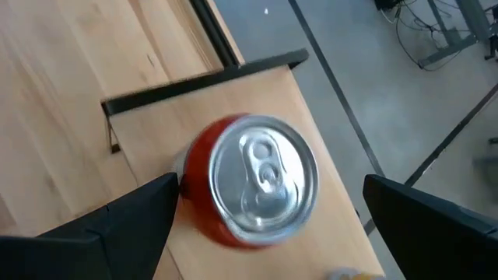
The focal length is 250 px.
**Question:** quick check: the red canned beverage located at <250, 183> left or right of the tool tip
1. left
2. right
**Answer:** 1

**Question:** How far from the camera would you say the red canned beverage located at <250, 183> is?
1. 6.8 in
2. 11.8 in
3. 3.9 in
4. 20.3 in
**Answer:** 3

